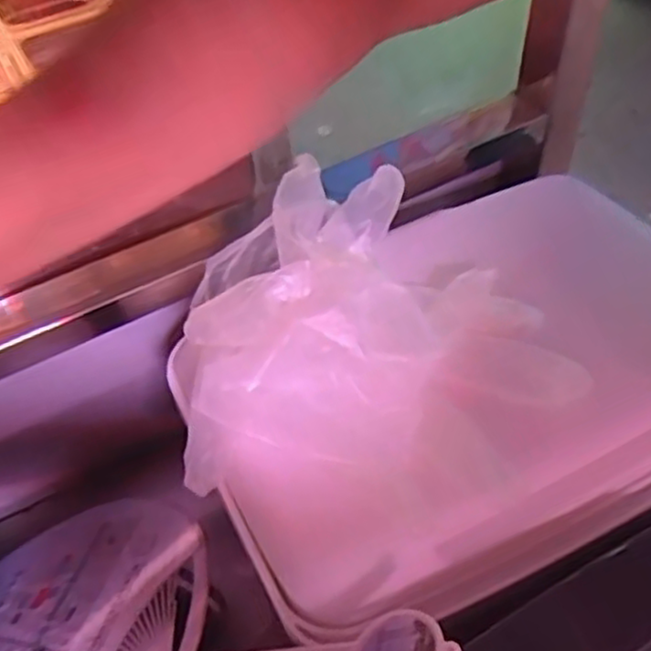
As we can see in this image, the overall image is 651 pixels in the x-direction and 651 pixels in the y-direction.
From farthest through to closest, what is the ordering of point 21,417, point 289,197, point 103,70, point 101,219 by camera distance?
point 21,417
point 289,197
point 101,219
point 103,70

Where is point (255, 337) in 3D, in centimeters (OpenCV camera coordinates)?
(-3.3, 0.6, 33.5)

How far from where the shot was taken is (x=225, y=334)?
34.2 centimetres

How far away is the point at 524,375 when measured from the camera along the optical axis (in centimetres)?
35.5

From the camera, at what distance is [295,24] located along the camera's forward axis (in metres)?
0.29

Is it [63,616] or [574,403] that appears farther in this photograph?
[63,616]

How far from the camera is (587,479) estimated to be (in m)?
0.34

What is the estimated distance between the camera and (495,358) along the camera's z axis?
0.36m

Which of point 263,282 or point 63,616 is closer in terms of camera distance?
point 263,282

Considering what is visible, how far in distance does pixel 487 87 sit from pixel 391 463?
0.44m

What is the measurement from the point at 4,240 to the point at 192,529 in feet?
0.80

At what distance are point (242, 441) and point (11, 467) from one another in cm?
28.2

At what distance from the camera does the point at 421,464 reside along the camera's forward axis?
1.065 ft

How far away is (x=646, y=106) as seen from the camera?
8.079 ft

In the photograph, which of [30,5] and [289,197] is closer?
[289,197]

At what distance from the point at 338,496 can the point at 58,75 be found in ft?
0.68

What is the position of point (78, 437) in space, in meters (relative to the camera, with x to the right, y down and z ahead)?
(-0.193, 0.087, 0.548)

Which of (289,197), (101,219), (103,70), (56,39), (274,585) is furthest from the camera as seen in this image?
(56,39)

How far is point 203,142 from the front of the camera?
0.30 metres

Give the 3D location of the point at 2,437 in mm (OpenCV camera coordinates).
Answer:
(-233, 81, 505)

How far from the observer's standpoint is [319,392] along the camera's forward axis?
12.94 inches

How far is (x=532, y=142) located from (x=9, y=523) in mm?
509

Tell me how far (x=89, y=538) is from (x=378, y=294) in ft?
0.96
